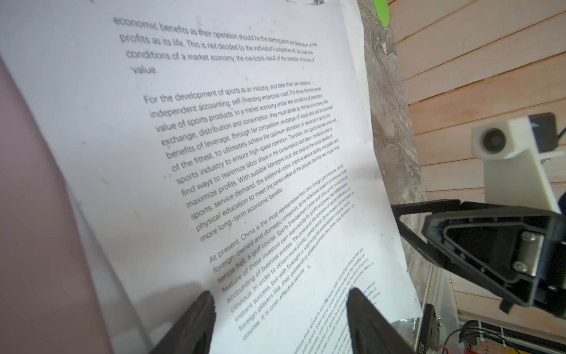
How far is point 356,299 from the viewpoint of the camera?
0.275ft

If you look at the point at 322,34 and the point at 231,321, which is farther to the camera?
the point at 322,34

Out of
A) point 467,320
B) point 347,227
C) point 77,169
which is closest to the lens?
point 77,169

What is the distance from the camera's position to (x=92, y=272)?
0.068m

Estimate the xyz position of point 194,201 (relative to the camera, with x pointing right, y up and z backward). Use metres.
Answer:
(-0.041, -0.011, -0.095)

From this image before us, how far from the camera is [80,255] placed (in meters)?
0.067

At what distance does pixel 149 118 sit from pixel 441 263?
27.0cm

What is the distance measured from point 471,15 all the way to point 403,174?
10.91 inches

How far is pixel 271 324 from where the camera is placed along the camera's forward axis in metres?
0.118

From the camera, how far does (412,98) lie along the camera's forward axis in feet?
1.470

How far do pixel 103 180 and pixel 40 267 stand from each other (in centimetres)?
2.9

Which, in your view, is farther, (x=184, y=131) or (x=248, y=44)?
(x=248, y=44)

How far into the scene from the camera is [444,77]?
0.409m

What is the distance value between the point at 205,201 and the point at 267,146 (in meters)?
0.052

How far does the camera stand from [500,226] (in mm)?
159

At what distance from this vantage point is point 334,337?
0.158m

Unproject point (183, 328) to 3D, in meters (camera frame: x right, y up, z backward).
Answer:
(-0.034, -0.049, -0.070)

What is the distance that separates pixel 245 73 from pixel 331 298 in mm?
163

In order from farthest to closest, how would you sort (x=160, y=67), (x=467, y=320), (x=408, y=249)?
(x=467, y=320) → (x=408, y=249) → (x=160, y=67)

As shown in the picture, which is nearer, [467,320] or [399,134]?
[399,134]

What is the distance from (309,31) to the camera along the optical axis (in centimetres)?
17.9

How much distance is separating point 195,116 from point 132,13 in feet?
0.141

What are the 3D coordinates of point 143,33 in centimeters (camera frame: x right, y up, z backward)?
(-5.9, 5.6, -8.7)
